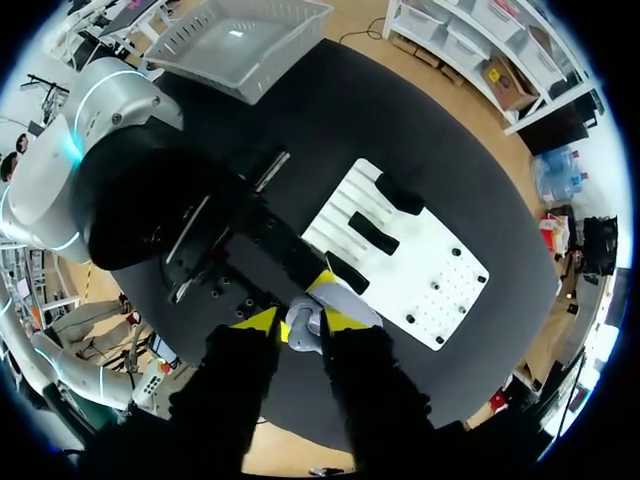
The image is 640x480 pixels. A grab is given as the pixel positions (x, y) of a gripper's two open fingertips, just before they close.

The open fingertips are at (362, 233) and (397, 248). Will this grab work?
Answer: No

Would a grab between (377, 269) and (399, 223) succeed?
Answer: Yes

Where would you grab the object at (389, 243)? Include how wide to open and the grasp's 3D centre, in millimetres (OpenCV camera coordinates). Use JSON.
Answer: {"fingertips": [[360, 246], [379, 219]], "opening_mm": 42, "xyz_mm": [79, 0, 262]}

